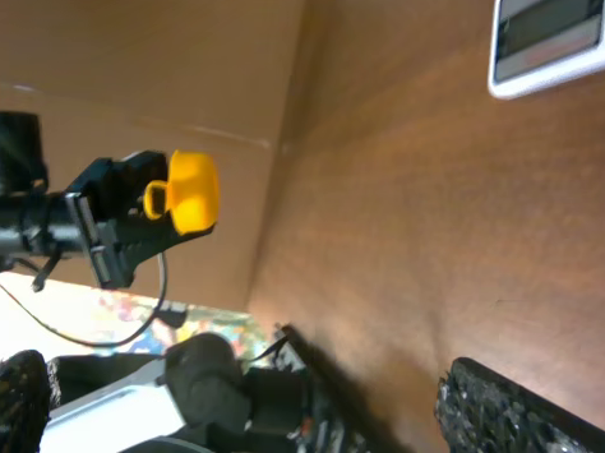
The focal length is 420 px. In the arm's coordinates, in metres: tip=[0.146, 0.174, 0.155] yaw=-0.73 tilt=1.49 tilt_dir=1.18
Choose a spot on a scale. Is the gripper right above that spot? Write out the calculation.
Scale: at (564, 33)
Where the gripper would land: right of the image
Error right in the image ~ 0.053 m (as if seen from straight overhead; perspective puts the point's pixel left of the landing spot)
Error up in the image ~ 0.175 m
Image right, in the arm's axes = (cos(yaw), sin(yaw)) = (cos(-0.73), sin(-0.73)) = (0.745, -0.667)
Image up, in the arm's axes = (-sin(yaw), cos(yaw)) = (0.667, 0.745)
Move = error right * image right + error up * image up = 0.053 * (0.745, -0.667) + 0.175 * (0.667, 0.745) = (0.156, 0.095) m
New position = tip + move = (0.146, 0.174) + (0.156, 0.095) = (0.302, 0.269) m
Length of the move = sqrt(0.156**2 + 0.095**2) = 0.183 m
Lined up (within 0.02 m)? 0.183 >= 0.02, so no
